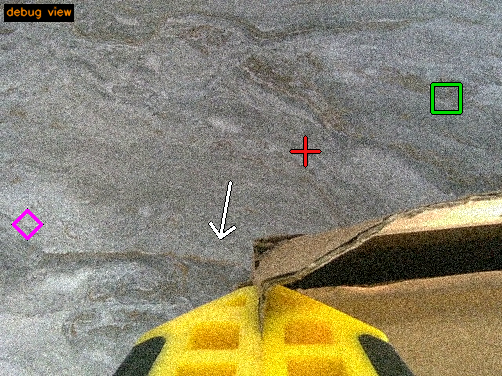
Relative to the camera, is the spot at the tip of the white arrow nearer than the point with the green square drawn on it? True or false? True
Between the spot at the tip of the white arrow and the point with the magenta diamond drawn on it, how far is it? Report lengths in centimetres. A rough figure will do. 17 centimeters
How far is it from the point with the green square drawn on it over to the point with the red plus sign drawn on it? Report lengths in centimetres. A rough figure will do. 19 centimeters
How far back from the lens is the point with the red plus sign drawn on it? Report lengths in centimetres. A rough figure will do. 31 centimeters
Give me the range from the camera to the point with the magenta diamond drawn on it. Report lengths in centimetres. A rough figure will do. 26 centimeters
